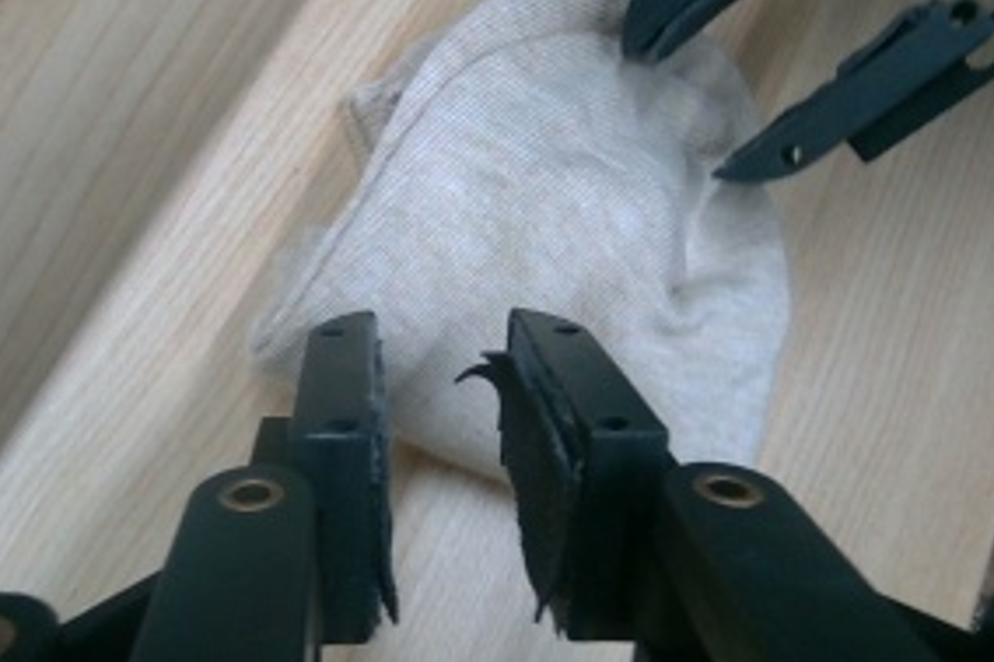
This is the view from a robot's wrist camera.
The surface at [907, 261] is 0.0 centimetres above the table.
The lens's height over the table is 13.0 centimetres.
